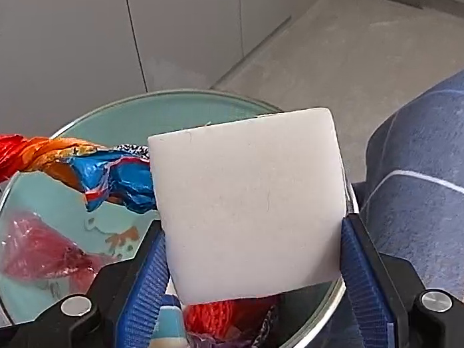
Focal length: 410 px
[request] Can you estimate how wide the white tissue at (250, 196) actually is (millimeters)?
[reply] 54 mm.
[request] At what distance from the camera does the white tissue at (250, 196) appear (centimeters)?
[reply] 11.6 cm.
